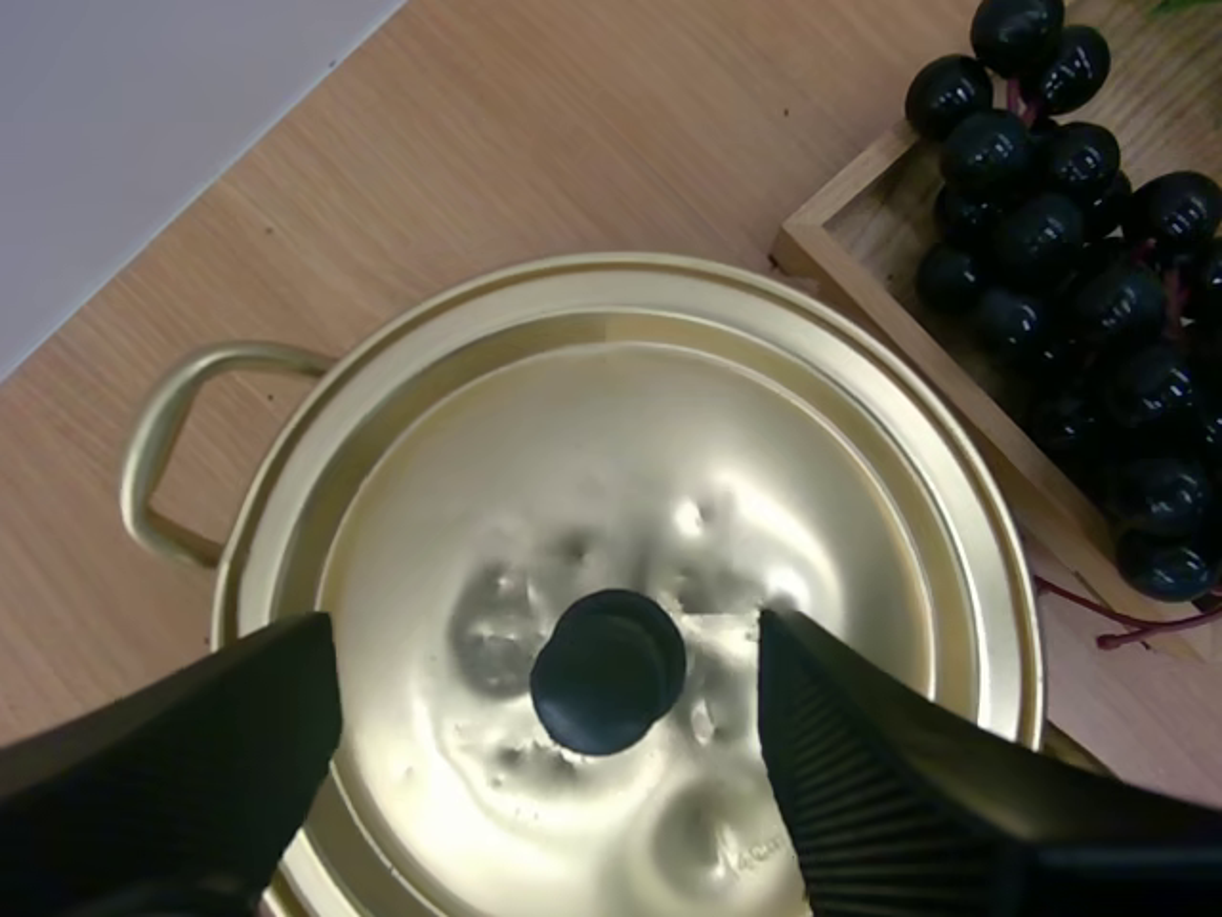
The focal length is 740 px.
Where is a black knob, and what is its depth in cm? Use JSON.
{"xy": [608, 669], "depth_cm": 12.5}
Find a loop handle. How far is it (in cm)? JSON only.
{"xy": [163, 449], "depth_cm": 14.9}
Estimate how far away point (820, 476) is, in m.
0.155
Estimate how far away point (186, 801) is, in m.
0.078
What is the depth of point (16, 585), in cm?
24.4
